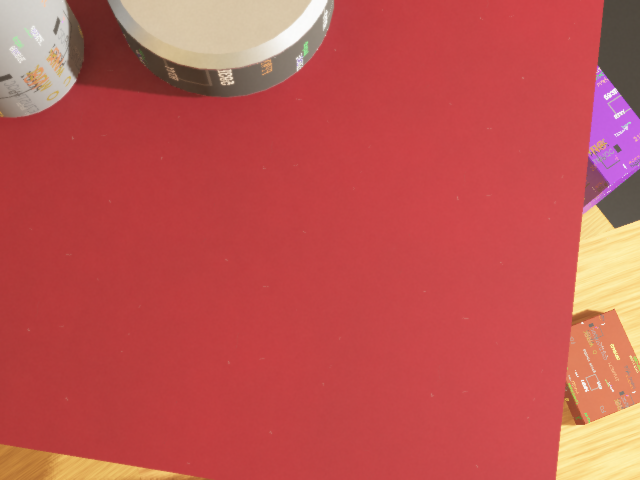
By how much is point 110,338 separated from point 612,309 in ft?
2.006

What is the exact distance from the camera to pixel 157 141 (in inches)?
13.41

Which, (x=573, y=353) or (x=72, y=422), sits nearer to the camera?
(x=72, y=422)

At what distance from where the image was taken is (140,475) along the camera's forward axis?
0.819 meters

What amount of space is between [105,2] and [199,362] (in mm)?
147

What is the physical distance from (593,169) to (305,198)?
41.2 centimetres

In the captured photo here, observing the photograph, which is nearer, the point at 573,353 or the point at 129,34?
the point at 129,34

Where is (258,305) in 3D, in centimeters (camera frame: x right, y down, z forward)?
(-2.3, 2.4, 32.7)

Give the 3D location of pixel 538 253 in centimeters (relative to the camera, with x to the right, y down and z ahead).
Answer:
(8.1, 0.5, 33.2)

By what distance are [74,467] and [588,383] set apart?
1.562 ft

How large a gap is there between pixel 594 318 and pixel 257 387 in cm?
57.4

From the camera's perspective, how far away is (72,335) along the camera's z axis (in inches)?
12.78

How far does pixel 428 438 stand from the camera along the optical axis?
31.8cm

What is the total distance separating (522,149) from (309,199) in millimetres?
84

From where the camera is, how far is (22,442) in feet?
1.038

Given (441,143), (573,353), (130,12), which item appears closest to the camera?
(130,12)

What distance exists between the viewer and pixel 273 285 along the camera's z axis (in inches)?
12.95

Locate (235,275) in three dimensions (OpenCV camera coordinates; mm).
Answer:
(-31, 13, 330)

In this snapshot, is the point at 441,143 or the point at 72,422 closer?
the point at 72,422

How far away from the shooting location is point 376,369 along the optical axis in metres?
0.323

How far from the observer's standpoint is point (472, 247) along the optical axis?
1.091 ft

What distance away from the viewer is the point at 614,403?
0.808m

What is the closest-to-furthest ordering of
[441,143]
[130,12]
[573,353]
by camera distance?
[130,12], [441,143], [573,353]
